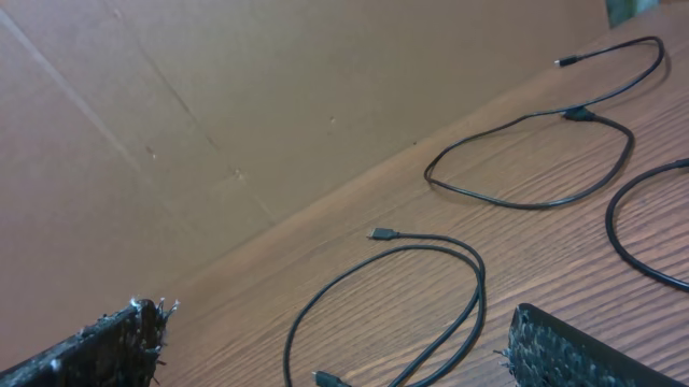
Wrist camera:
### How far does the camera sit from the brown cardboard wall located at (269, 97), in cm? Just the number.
57.1

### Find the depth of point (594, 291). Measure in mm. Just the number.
246

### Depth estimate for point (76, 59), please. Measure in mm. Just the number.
528

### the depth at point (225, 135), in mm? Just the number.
591

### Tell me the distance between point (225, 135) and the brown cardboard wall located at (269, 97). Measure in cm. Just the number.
10.1

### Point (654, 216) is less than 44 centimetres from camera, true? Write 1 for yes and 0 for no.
1

